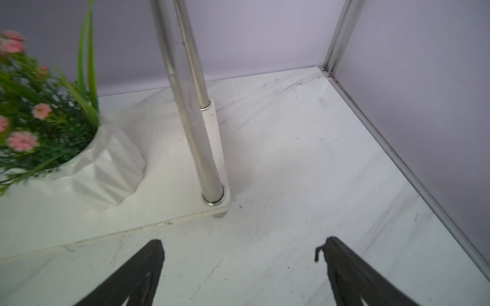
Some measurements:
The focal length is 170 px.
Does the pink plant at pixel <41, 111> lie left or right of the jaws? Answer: left
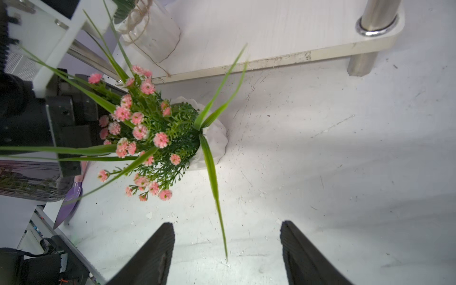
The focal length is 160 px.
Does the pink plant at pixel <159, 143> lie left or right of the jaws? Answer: left
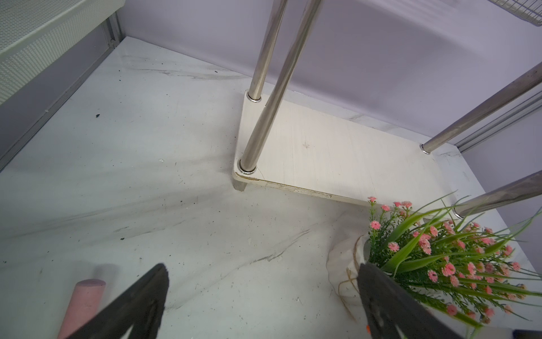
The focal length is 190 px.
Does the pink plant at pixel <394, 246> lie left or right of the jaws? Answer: right
